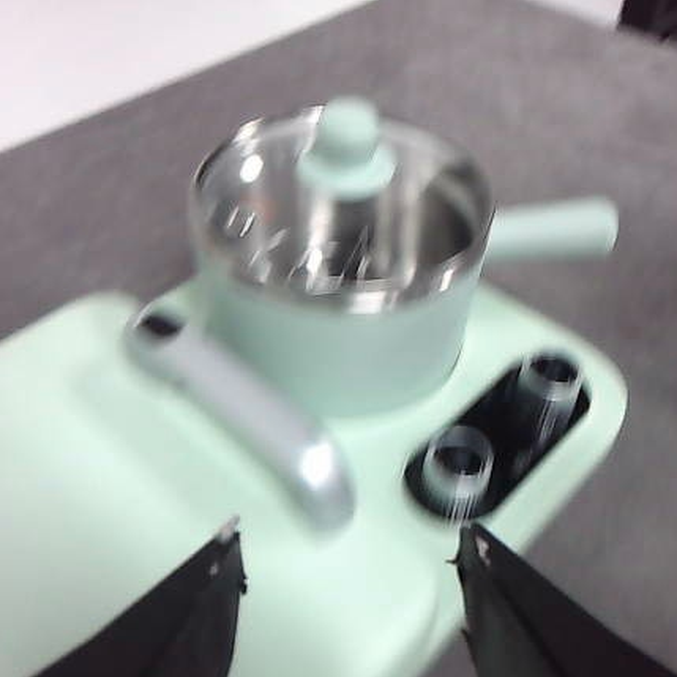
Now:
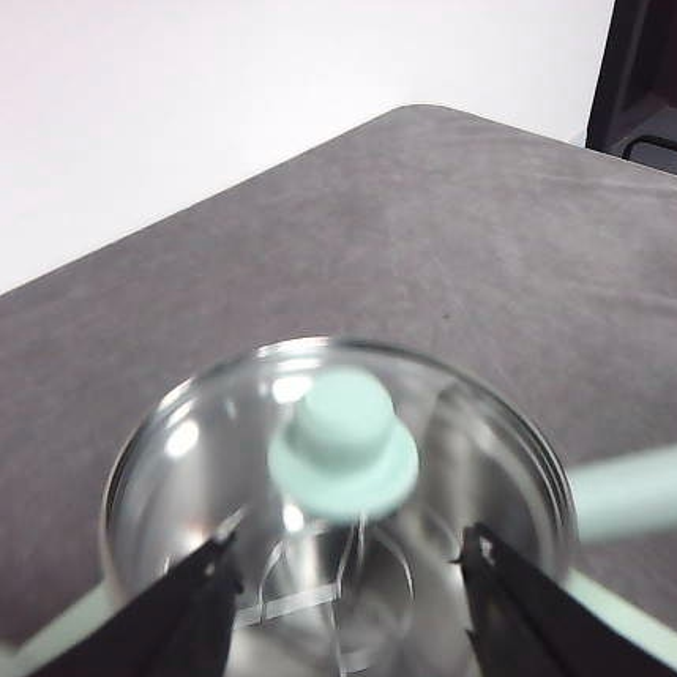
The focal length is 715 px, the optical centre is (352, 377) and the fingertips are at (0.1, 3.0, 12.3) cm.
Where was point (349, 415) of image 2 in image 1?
[350, 128]
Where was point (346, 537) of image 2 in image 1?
[347, 258]
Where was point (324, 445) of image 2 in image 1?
[332, 146]
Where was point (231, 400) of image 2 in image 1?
[281, 147]
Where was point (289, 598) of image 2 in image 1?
[308, 279]
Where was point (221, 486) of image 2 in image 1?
[272, 214]
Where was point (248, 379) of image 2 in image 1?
[294, 134]
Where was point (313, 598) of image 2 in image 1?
[324, 279]
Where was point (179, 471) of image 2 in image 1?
[248, 193]
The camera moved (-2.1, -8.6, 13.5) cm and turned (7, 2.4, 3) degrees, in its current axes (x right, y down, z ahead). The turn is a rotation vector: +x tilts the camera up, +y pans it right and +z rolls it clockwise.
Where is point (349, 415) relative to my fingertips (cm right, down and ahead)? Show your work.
Match in image 1: (350, 128)
Lens distortion: small
Corrected for the turn = (350, 128) rotated by (-7, -2.4, -3) degrees = (310, 223)
Disparity in y = 223 − 415 = -192 px
Pixels from centre = 223 − 377 = -154 px
Depth = (focal length × move down − pixels from centre × move ahead) ÷ disparity = (715 × (-8.6) − (-154) × 13.5) ÷ (-192) = (-6149 − (-2079)) ÷ (-192) = -4070 ÷ (-192) = 21.2 cm
Right of the camera = (x − centre x) × depth ÷ focal length = (349 − 352) × 21.2 ÷ 715 = -0.1 cm
Down from the camera = (y − centre y) × depth ÷ focal length = (415 − 377) × 21.2 ÷ 715 = 1.1 cm
Offset = (right, down, depth) − fingertips = (-0.1, 1.1, 21.2) − (0.1, 3.0, 12.3) = (-0.2, -1.9, 8.9) cm
Would the fingertips close on that exact spot? no
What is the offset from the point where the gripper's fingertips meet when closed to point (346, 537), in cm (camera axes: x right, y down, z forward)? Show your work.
Match in image 1: (347, 258)
Lens distortion: small
Corrected for the turn = (347, 258) rotated by (-7, -2.4, -3) degrees = (313, 347)
Disparity in y = 347 − 537 = -190 px
Pixels from centre = 347 − 377 = -30 px
Depth = (focal length × move down − pixels from centre × move ahead) ÷ disparity = (715 × (-8.6) − (-30) × 13.5) ÷ (-190) = (-6149 − (-405)) ÷ (-190) = -5744 ÷ (-190) = 30.2 cm
Right of the camera = (x − centre x) × depth ÷ focal length = (346 − 352) × 30.2 ÷ 715 = -0.3 cm
Down from the camera = (y − centre y) × depth ÷ focal length = (537 − 377) × 30.2 ÷ 715 = 6.8 cm
Offset = (right, down, depth) − fingertips = (-0.3, 6.8, 30.2) − (0.1, 3.0, 12.3) = (-0.4, 3.8, 17.9) cm
Would the fingertips close on that exact spot? no
